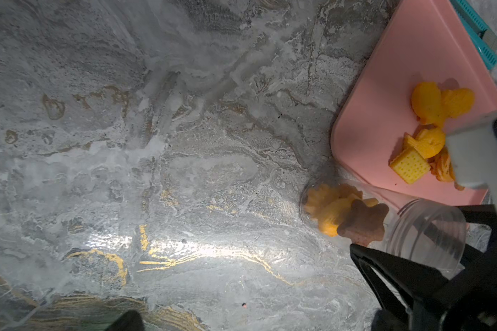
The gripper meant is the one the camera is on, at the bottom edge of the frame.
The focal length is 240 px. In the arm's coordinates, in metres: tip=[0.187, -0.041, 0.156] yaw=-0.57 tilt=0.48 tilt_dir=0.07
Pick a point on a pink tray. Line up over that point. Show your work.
Pink tray: at (425, 49)
Spot straight below the gripper: (200, 220)
Offset right in the image: about 0.277 m
Offset up in the image: about 0.173 m
Image right, in the arm's axes = (cos(yaw), sin(yaw)) = (cos(-0.57), sin(-0.57)) = (0.842, -0.540)
Image up, in the arm's axes = (-sin(yaw), cos(yaw)) = (0.540, 0.842)
Move = offset right * image right + offset up * image up = 0.277 * (0.842, -0.540) + 0.173 * (0.540, 0.842) = (0.327, -0.004) m
Target = tip + move = (0.187, -0.041) + (0.327, -0.004) = (0.514, -0.045) m
Distance to move = sqrt(0.327^2 + (-0.004)^2) = 0.327 m
Lined up before moving (within 0.02 m)? 0.327 >= 0.02, so no
